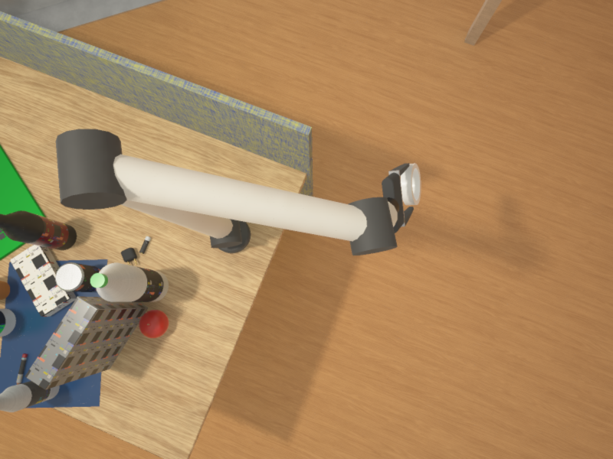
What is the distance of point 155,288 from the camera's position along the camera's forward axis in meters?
1.108

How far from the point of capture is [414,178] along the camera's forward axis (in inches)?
41.48

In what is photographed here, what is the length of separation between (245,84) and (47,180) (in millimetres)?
1029

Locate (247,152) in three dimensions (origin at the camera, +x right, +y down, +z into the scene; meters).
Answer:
(-0.172, -0.226, 1.262)

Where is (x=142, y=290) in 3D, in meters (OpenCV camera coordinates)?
(-0.392, 0.145, 1.025)

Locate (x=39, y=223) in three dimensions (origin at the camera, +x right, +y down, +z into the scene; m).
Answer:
(-0.661, -0.014, 1.064)

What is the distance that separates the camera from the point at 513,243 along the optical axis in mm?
1851

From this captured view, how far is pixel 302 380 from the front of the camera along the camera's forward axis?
177.2cm

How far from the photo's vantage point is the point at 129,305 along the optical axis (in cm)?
109.0

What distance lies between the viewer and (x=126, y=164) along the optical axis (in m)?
0.581

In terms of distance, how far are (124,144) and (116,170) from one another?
2.547 feet

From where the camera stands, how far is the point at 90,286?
114.7 centimetres

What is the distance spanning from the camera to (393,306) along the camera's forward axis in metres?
1.816

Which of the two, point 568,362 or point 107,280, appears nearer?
point 107,280

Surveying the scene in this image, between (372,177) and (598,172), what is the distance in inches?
39.09

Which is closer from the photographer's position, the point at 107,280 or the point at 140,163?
the point at 140,163

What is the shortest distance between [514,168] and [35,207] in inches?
72.54

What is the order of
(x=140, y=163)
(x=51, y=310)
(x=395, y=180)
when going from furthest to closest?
(x=51, y=310), (x=395, y=180), (x=140, y=163)

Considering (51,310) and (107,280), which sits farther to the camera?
(51,310)

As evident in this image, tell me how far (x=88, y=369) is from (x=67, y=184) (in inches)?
26.21

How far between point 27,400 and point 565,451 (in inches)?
74.43

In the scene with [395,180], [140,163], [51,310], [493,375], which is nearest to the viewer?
[140,163]

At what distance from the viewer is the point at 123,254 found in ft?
3.910
